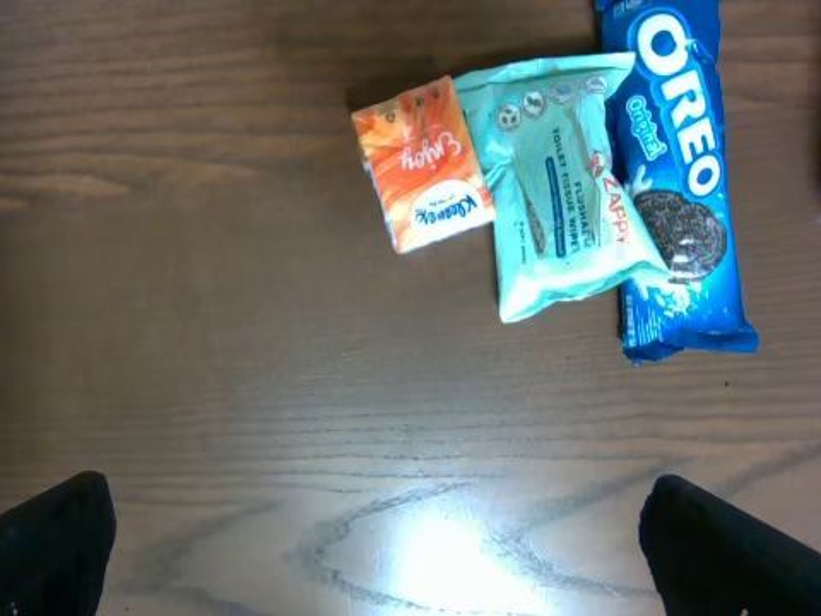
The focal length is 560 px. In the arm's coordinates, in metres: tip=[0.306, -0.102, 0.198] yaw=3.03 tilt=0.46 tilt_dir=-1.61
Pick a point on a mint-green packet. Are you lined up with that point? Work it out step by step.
Mint-green packet: pixel (572, 238)
Going straight down, the gripper lands at: (386, 372)
Offset right in the picture ≈ 0.086 m
Offset up in the picture ≈ 0.067 m
Picture right, in the arm's axes = (cos(yaw), sin(yaw)) = (cos(3.03), sin(3.03)) = (-0.994, 0.111)
Picture up, in the arm's axes = (-sin(yaw), cos(yaw)) = (-0.111, -0.994)
Move = offset right · picture right + offset up · picture up = 0.086 · (-0.994, 0.111) + 0.067 · (-0.111, -0.994) = (-0.093, -0.057) m
New position = tip + move = (0.306, -0.102) + (-0.093, -0.057) = (0.213, -0.159) m
Length of the move = √((-0.093)² + (-0.057)²) = 0.109 m
Lined up (within 0.02 m)? 0.109 ≥ 0.02, so no
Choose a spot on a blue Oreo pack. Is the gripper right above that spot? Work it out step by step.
Blue Oreo pack: pixel (683, 310)
Going straight down, the gripper lands at: (386, 372)
Offset right in the picture ≈ 0.142 m
Offset up in the picture ≈ 0.034 m
Picture right, in the arm's axes = (cos(yaw), sin(yaw)) = (cos(3.03), sin(3.03)) = (-0.994, 0.111)
Picture up, in the arm's axes = (-sin(yaw), cos(yaw)) = (-0.111, -0.994)
Move = offset right · picture right + offset up · picture up = 0.142 · (-0.994, 0.111) + 0.034 · (-0.111, -0.994) = (-0.145, -0.018) m
New position = tip + move = (0.306, -0.102) + (-0.145, -0.018) = (0.161, -0.120) m
Length of the move = √((-0.145)² + (-0.018)²) = 0.146 m
Lined up (within 0.02 m)? 0.146 ≥ 0.02, so no
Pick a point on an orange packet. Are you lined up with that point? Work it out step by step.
Orange packet: pixel (413, 129)
Going straight down, the gripper lands at: (386, 372)
Offset right in the picture ≈ 0.012 m
Offset up in the picture ≈ 0.122 m
Picture right, in the arm's axes = (cos(yaw), sin(yaw)) = (cos(3.03), sin(3.03)) = (-0.994, 0.111)
Picture up, in the arm's axes = (-sin(yaw), cos(yaw)) = (-0.111, -0.994)
Move = offset right · picture right + offset up · picture up = 0.012 · (-0.994, 0.111) + 0.122 · (-0.111, -0.994) = (-0.025, -0.120) m
New position = tip + move = (0.306, -0.102) + (-0.025, -0.120) = (0.281, -0.222) m
Length of the move = √((-0.025)² + (-0.120)²) = 0.123 m
Lined up (within 0.02 m)? 0.123 ≥ 0.02, so no
